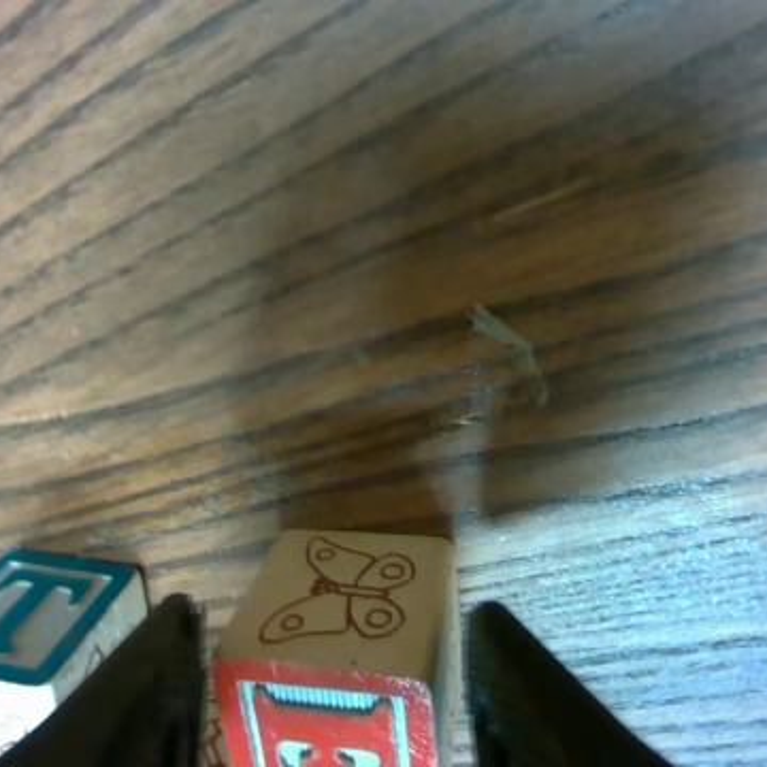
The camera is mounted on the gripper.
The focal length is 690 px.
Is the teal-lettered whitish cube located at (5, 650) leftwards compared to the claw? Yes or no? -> Yes.
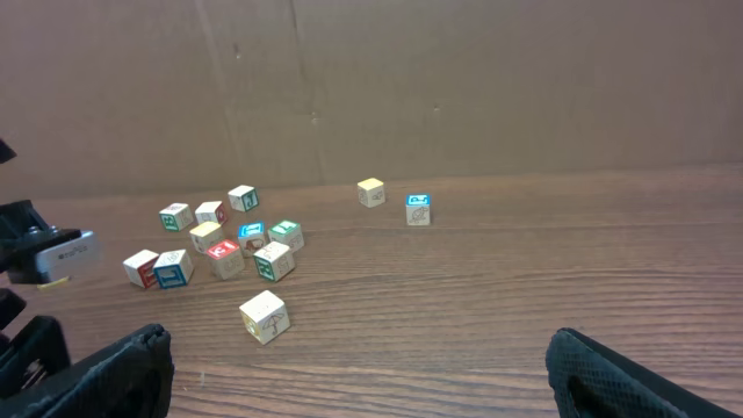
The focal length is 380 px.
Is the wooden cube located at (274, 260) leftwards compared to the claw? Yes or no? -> Yes.
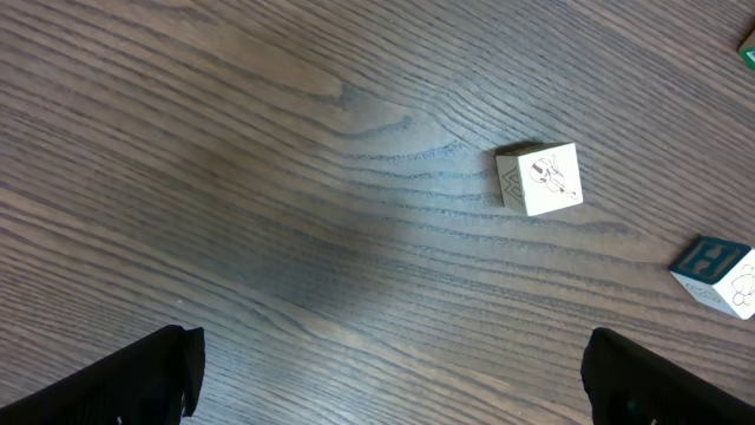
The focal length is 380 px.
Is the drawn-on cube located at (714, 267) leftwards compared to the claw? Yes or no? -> No.
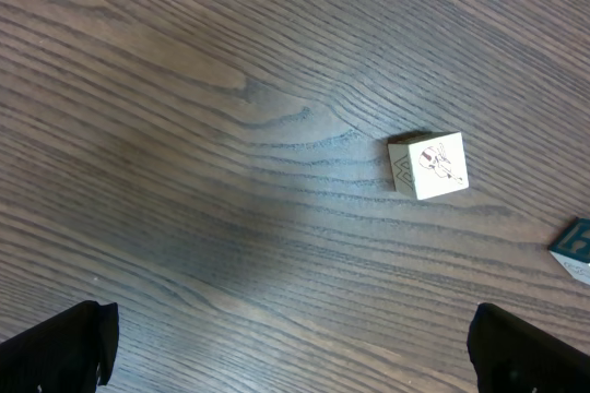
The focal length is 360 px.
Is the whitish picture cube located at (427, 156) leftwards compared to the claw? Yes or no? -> No.
